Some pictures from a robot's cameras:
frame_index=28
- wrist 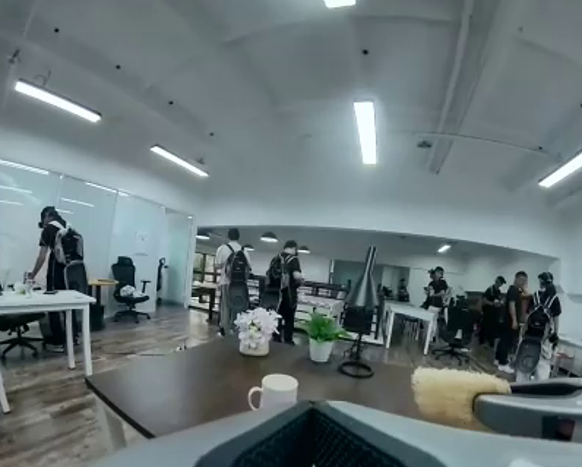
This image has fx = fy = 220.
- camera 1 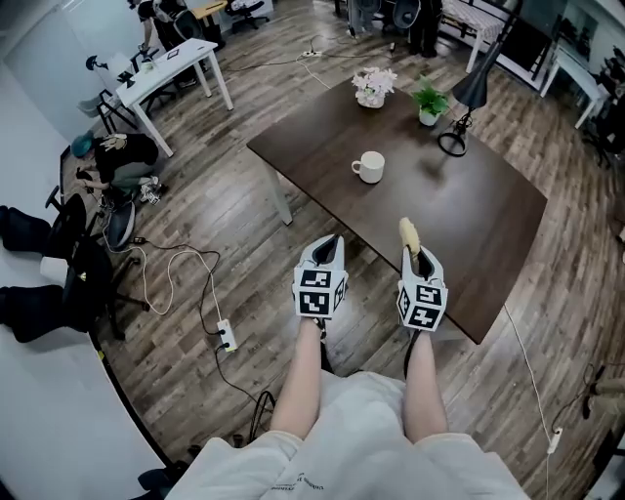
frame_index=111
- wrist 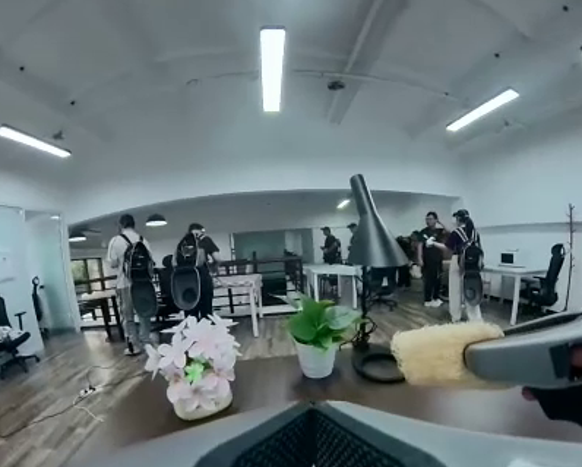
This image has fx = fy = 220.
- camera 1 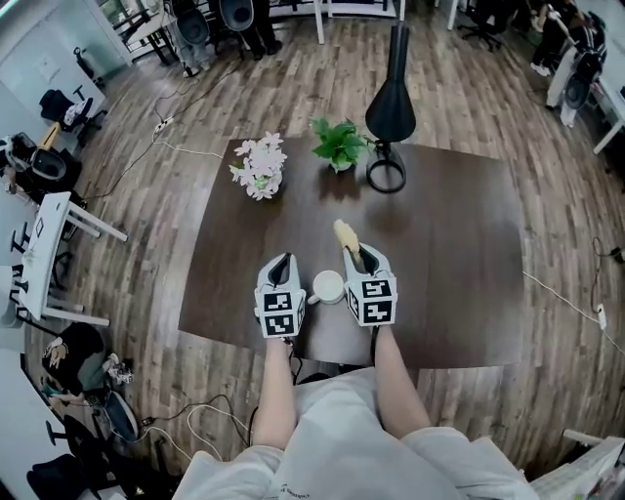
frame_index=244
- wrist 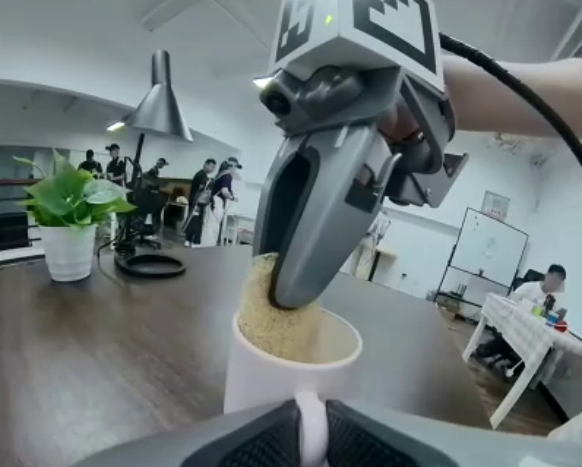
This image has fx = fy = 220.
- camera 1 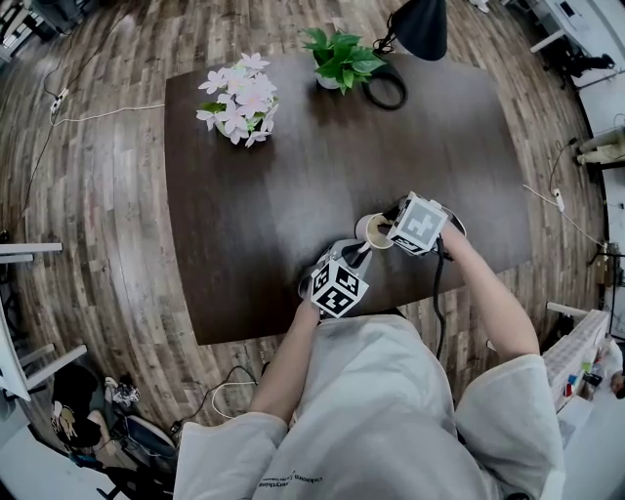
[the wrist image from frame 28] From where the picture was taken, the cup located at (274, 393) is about 1.3 feet away.
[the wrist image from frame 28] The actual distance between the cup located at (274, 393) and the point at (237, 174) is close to 16.7 feet.
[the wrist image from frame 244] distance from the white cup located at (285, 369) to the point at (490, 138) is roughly 16.4 feet
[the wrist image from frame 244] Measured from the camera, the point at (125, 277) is 1.2 feet away.
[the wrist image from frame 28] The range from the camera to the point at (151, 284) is 14.3 feet.
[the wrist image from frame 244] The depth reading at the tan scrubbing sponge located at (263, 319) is 0.4 feet.
